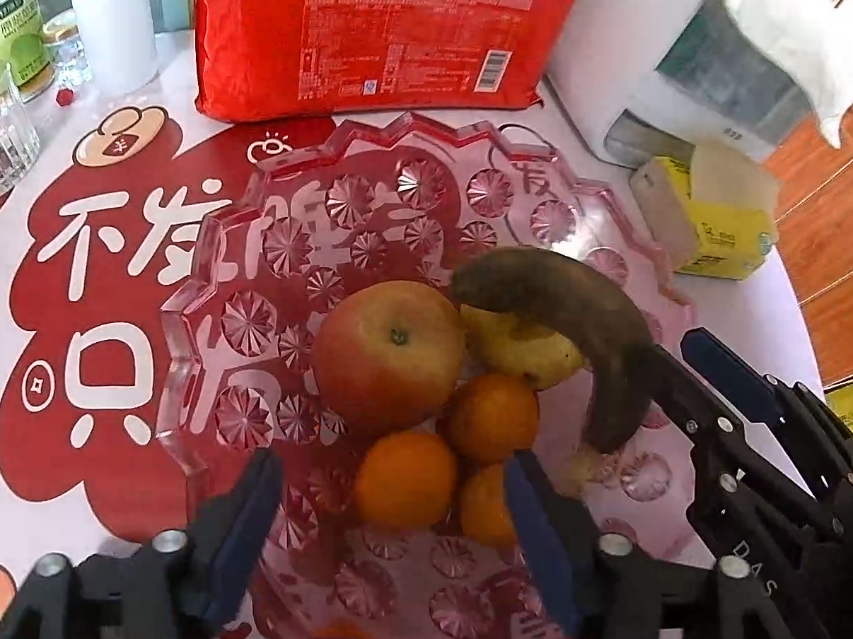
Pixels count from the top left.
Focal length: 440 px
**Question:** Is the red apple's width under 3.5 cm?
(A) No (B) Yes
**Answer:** A

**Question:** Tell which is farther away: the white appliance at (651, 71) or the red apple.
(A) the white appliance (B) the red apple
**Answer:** A

